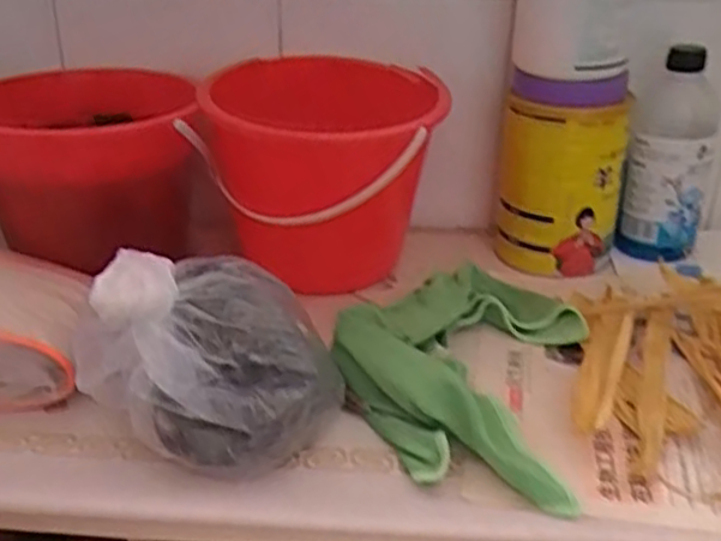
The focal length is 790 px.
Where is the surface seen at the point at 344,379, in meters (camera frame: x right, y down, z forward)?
(-0.010, 0.070, 0.506)

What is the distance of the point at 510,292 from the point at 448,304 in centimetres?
8.1

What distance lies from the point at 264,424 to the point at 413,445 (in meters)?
0.094

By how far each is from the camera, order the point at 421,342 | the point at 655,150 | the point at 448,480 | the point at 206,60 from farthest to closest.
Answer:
the point at 206,60, the point at 655,150, the point at 421,342, the point at 448,480

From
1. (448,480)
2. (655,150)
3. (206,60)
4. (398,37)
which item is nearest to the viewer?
(448,480)

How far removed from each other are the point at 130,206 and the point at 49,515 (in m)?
0.295

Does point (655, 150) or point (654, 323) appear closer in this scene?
point (654, 323)

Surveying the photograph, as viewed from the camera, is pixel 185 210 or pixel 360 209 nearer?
pixel 360 209

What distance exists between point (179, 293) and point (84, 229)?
0.792 ft

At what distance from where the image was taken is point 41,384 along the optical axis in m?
0.475

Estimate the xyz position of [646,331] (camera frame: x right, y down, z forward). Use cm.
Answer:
(19.7, 4.2, 54.9)

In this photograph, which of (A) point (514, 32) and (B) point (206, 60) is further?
(B) point (206, 60)

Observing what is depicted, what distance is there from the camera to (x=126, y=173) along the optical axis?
0.605 meters

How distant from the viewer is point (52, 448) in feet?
1.542

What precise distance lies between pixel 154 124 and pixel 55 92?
17.5 centimetres

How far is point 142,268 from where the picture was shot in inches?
18.14

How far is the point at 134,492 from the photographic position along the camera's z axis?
0.432m

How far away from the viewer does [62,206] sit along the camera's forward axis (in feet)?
2.044

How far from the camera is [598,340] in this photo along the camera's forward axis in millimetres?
544

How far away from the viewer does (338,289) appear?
0.640 metres

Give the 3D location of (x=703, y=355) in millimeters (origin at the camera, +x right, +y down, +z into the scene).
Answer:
(225, 56, 523)

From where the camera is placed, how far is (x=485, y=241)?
73.0cm

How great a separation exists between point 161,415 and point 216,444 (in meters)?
0.035
